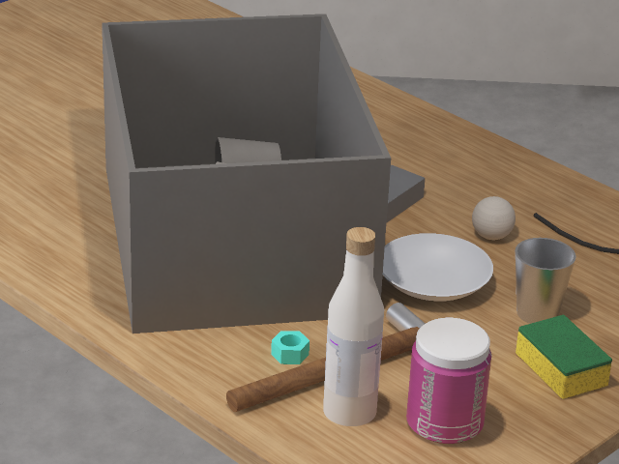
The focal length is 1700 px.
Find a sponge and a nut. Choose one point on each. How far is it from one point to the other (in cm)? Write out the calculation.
Sponge: pixel (563, 356), depth ≈ 193.6 cm
Nut: pixel (290, 347), depth ≈ 196.1 cm
Difference in the image plane ≈ 31.2 cm
Depth difference = 196.1 - 193.6 = 2.5 cm
Straight-line distance = √(difference in the image plane² + depth difference²) = √(31.2² + 2.5²) = 31.3 cm
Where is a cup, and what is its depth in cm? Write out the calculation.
Location: (542, 277)
Edges: (544, 237), (546, 318)
Apparent size = √((546 - 544)² + (318 - 237)²) = 81 px
Real size ≈ 9.8 cm
Distance = focal length · real size / apparent size = 1700 · 9.8 / 81 = 205.7 cm
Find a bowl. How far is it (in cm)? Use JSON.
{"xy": [435, 266], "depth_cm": 215.3}
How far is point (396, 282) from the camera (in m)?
2.106
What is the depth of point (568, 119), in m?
4.430
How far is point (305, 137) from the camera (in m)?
2.364
